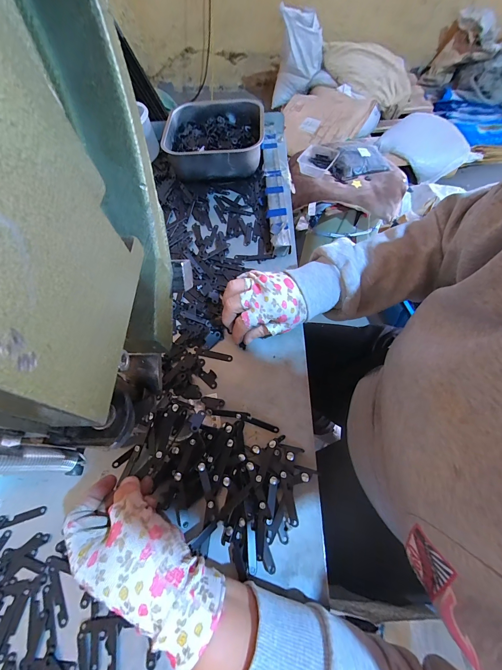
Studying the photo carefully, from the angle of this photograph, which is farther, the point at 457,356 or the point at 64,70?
the point at 457,356

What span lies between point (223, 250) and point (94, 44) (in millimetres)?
329

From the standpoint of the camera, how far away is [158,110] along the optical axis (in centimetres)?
143.8

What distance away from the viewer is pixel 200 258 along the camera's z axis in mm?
444

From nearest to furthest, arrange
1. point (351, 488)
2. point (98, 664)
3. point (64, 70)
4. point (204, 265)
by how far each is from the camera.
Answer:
1. point (64, 70)
2. point (98, 664)
3. point (204, 265)
4. point (351, 488)

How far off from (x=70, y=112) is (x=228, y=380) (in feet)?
0.938

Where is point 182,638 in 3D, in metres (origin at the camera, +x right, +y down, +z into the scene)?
(-0.045, 0.201, 0.188)

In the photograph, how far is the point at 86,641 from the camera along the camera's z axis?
25.4 cm

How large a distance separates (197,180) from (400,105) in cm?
198.3

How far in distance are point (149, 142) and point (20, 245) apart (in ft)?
1.976

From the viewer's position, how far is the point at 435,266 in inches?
13.52

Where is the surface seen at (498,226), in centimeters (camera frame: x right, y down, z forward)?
(20.2, -8.9, 23.2)

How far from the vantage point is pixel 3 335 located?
0.072 metres

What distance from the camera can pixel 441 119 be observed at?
5.796 feet

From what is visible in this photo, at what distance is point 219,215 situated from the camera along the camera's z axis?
1.631 feet

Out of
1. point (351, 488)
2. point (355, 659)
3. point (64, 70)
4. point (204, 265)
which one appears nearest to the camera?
point (64, 70)

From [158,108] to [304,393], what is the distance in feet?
5.618

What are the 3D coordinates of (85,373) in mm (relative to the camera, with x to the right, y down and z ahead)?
(-60, 14, 104)

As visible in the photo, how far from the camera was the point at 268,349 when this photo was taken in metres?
0.376

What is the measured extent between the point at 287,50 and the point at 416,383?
7.940ft

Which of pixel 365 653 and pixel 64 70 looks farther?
pixel 365 653

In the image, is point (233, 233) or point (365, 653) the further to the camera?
point (233, 233)

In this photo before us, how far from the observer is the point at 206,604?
20.0 centimetres
